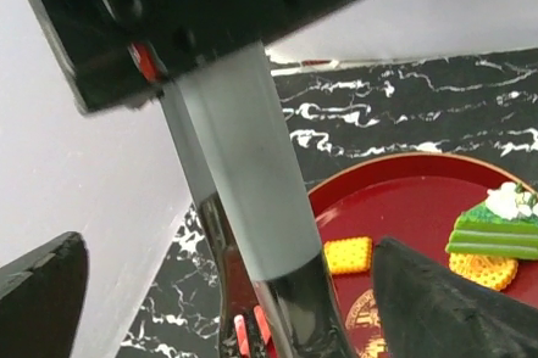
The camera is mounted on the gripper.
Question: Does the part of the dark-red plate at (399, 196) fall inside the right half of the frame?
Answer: yes

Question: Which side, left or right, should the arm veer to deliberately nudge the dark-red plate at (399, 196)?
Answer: right

